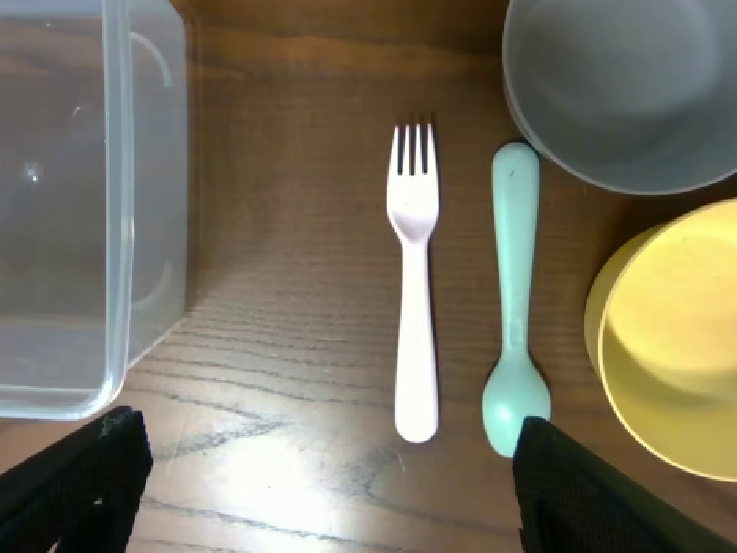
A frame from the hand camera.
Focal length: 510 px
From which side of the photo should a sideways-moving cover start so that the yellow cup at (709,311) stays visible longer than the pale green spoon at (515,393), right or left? left
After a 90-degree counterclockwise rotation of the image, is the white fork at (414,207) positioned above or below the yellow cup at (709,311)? below
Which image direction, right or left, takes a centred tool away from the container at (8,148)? right
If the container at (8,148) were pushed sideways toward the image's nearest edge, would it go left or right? left
